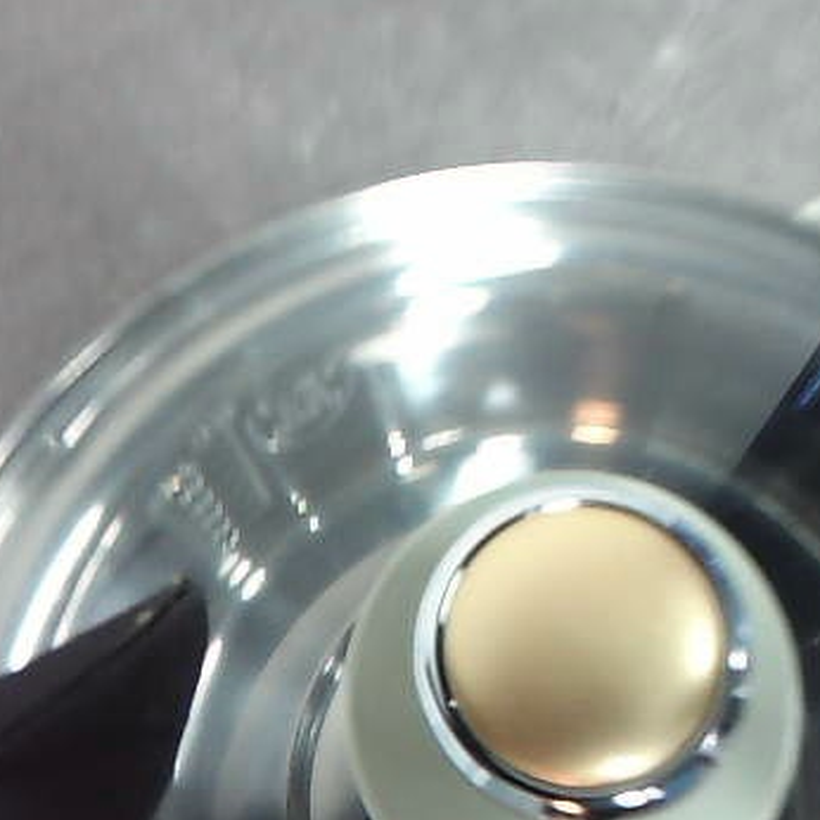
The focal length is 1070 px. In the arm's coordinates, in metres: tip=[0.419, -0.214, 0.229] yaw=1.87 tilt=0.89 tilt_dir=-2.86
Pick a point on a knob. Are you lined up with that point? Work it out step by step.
Knob: at (586, 712)
Spot straight below the gripper: (567, 650)
Offset right in the picture ≈ 0.003 m
Offset up in the picture ≈ -0.008 m
Picture right, in the arm's axes = (cos(yaw), sin(yaw)) = (cos(1.87), sin(1.87)) = (-0.295, 0.956)
Picture up, in the arm's axes = (-sin(yaw), cos(yaw)) = (-0.956, -0.295)
Move = offset right × picture right + offset up × picture up = 0.003 × (-0.295, 0.956) + (-0.008) × (-0.956, -0.295) = (0.007, 0.005) m
New position = tip + move = (0.419, -0.214) + (0.007, 0.005) = (0.426, -0.209) m
Length of the move = √(0.007² + 0.005²) = 0.009 m
Lined up (within 0.02 m)? 0.009 < 0.02, so yes
